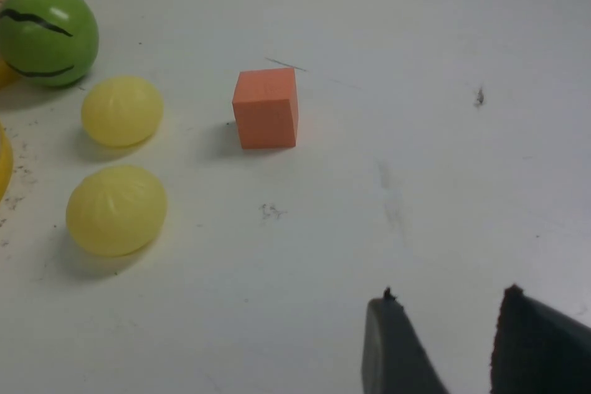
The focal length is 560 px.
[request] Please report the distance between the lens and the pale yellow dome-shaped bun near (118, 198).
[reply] It's about 29.0 cm away.
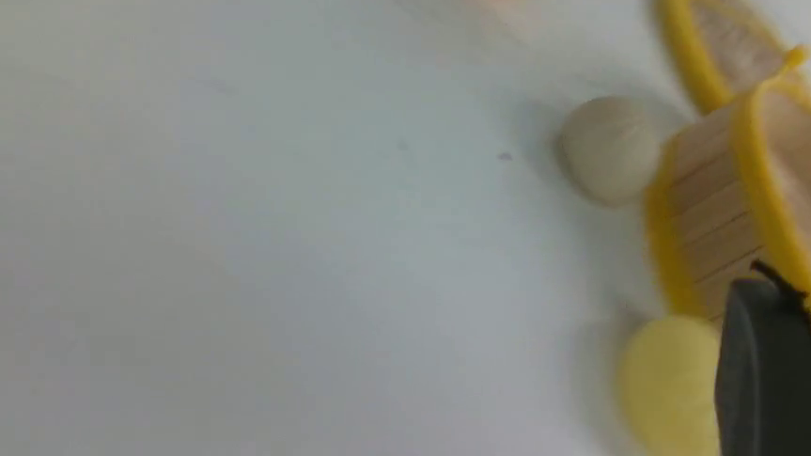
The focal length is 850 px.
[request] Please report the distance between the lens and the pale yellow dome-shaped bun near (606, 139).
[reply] It's about 38.6 cm away.
